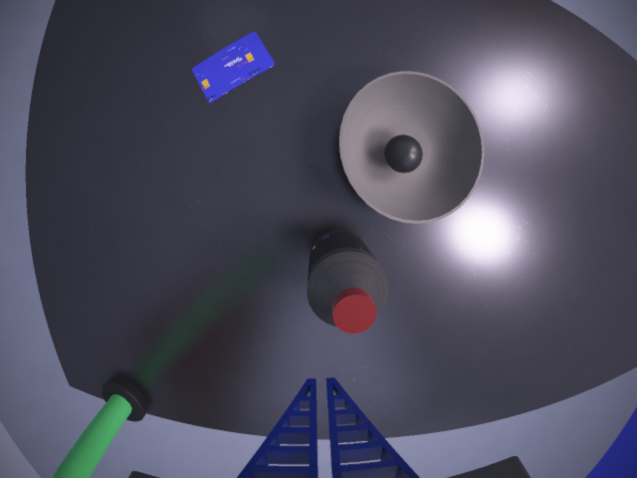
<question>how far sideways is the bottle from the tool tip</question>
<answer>The side-to-side move that centers the gripper on the bottle is 1.9 cm right.</answer>
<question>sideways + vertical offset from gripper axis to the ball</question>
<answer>Lining up the fingers on the ball means moving them 8.2 cm right and 13.3 cm up.</answer>
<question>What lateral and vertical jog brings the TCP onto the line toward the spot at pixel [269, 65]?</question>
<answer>To aim the arm at the spot at pixel [269, 65], jog it 5.3 cm left and 23.7 cm up.</answer>
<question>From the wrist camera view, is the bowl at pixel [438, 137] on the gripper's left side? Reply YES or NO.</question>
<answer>NO</answer>
